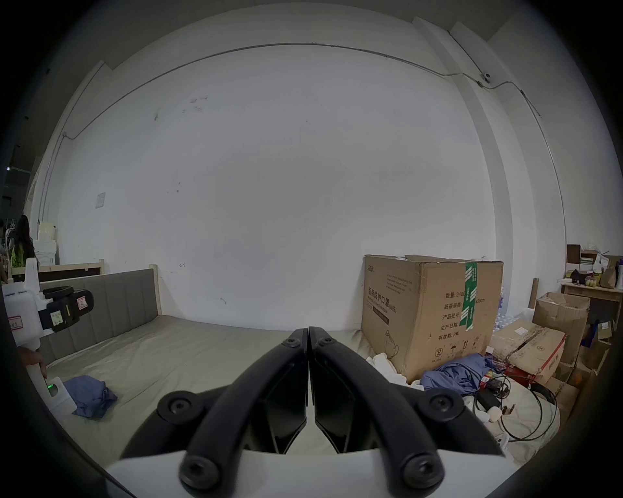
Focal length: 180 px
What's the camera depth reading for point 409,131 (cm)? Leave out the unit.
Answer:
114.9
Could you figure out which of point 439,120 and point 373,263 is farther away?
Answer:
point 439,120
Looking at this photo, what's the depth of point 289,245 (cm)? Leave out the unit.
Answer:
112.4
How far is point 335,327 from where the picture was taken (cm)? Leave out the unit.
Answer:
113.5
